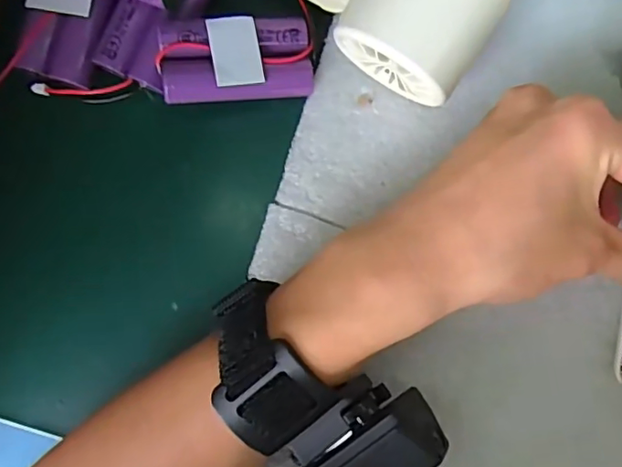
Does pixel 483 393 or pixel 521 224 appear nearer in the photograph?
pixel 521 224

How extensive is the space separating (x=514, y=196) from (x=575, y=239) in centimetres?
3.1

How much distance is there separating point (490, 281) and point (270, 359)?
0.080m

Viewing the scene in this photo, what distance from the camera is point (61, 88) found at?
283 millimetres

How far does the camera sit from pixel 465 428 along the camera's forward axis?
0.243m

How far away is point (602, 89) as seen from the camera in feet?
0.813

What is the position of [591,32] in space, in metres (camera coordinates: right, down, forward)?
(0.130, -0.093, 0.248)

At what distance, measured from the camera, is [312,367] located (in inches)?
7.72

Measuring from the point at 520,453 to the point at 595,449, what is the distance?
1.33 inches

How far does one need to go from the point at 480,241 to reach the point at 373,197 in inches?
3.09

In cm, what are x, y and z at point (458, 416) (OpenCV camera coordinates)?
(6.6, 8.1, 24.4)

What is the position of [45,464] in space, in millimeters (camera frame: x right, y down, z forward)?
(-105, 93, 239)

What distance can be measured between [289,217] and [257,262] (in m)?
0.025

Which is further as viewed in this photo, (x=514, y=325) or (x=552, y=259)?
(x=514, y=325)

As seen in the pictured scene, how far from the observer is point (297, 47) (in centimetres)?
25.8

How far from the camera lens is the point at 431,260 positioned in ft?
0.609

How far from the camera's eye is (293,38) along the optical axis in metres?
0.257

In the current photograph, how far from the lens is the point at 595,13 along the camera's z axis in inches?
9.72

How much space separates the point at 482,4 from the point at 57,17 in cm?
19.1

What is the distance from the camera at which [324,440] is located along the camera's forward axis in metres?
0.219

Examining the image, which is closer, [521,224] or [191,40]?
[521,224]
